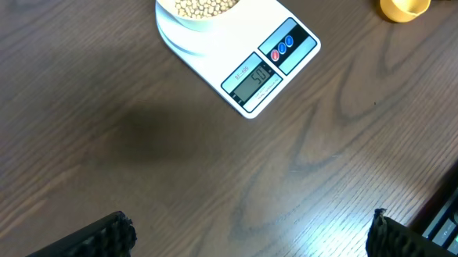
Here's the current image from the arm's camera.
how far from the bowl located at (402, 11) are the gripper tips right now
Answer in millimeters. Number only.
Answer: 396
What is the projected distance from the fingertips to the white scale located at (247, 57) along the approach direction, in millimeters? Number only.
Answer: 287
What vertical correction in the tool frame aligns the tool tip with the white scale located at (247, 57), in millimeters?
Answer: up 23
